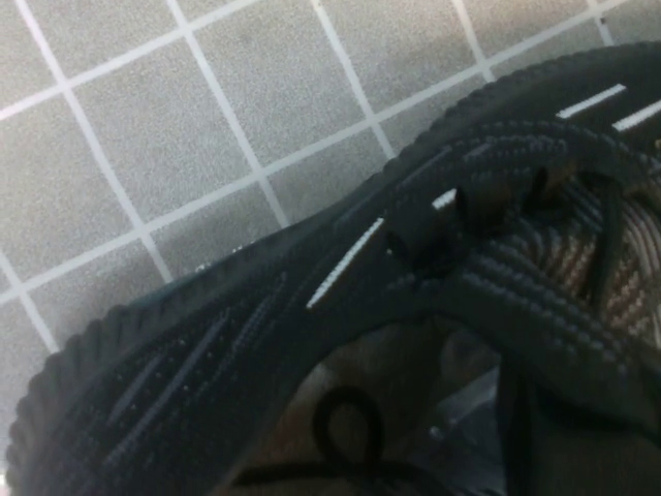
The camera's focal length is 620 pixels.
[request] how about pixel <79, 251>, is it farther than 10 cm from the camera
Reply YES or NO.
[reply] YES
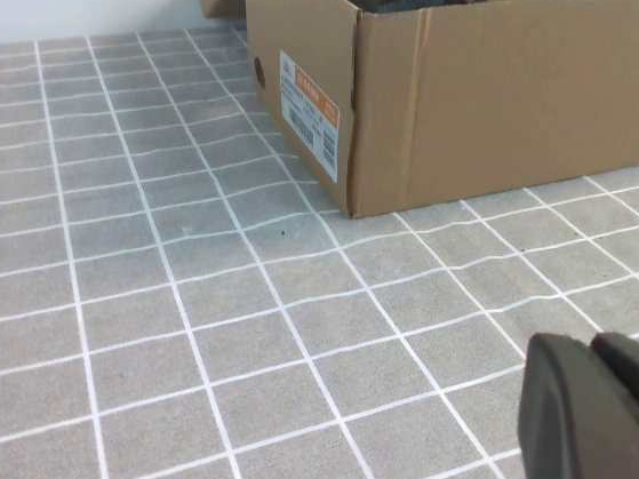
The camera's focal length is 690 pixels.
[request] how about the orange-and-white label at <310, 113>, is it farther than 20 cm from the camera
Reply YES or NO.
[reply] YES
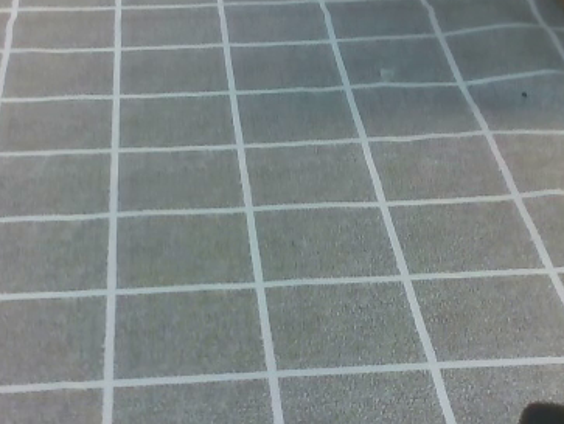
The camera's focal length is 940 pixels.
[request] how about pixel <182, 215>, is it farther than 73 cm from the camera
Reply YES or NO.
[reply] NO
